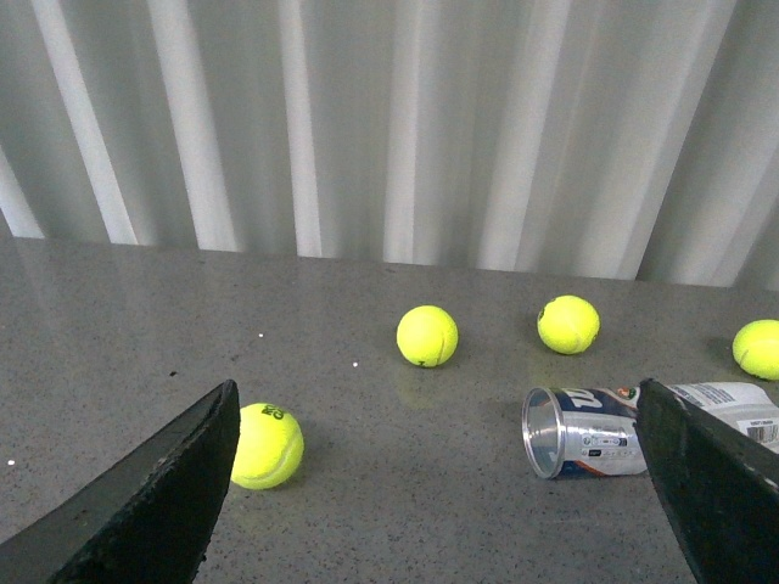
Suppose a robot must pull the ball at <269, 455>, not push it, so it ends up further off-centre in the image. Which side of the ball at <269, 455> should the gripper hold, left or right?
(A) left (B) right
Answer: (A) left
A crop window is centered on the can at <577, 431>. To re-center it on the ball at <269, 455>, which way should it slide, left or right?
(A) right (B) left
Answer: (B) left
